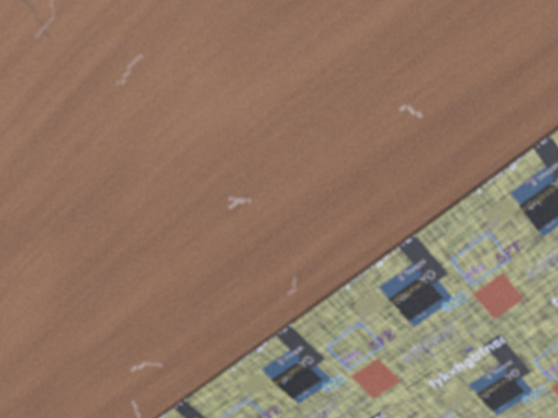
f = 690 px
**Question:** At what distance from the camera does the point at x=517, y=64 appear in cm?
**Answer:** Approx. 13.7 cm

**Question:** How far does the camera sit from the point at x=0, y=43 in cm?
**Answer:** Approx. 14.5 cm

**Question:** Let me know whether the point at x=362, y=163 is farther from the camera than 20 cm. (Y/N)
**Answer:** N

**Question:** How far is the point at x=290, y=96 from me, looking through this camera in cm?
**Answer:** Approx. 14.4 cm

